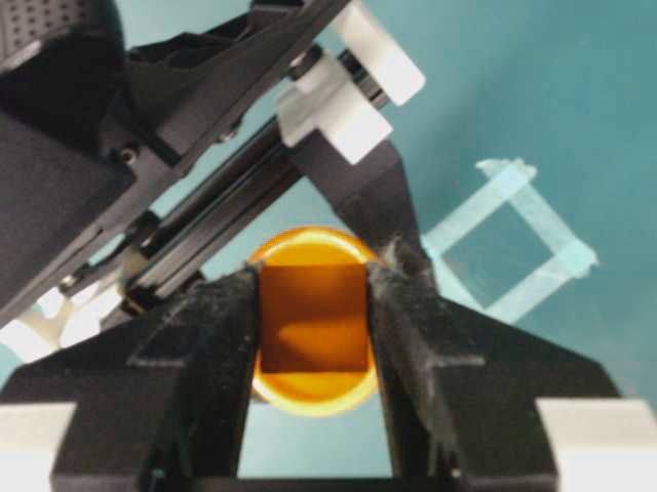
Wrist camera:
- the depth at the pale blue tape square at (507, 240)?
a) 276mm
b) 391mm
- a
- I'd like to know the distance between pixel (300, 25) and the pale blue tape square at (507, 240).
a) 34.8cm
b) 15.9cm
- b
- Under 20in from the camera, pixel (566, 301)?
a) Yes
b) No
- a
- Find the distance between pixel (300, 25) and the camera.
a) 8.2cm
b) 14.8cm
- b
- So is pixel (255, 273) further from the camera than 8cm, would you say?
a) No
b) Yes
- b
